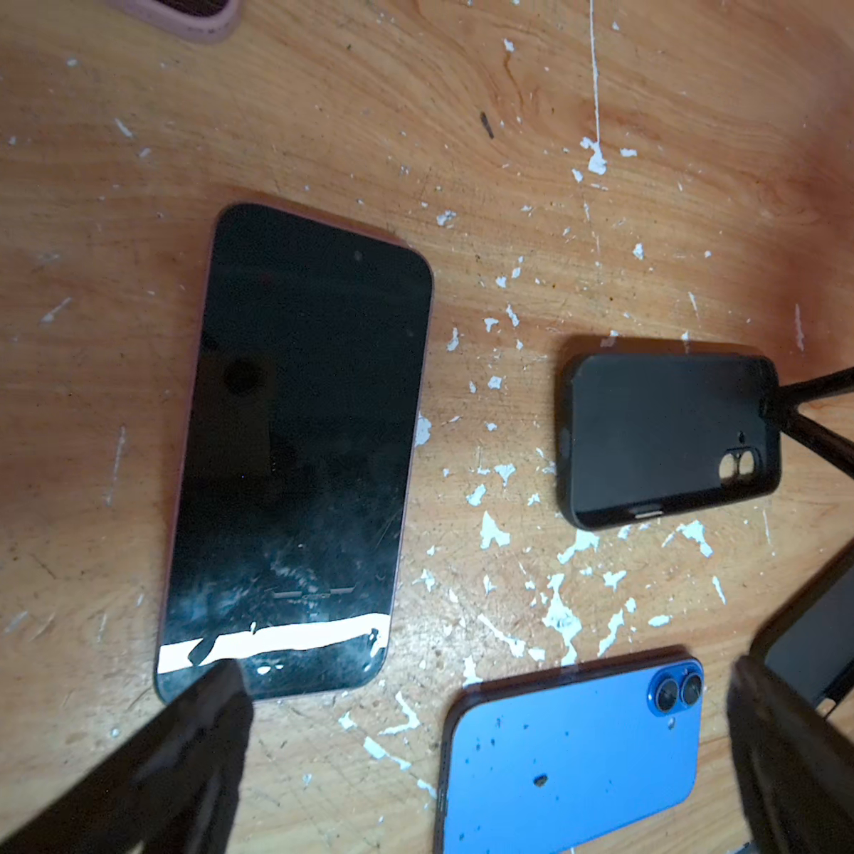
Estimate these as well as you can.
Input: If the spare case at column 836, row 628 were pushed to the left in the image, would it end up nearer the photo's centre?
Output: Yes.
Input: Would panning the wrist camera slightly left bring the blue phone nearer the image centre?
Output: No.
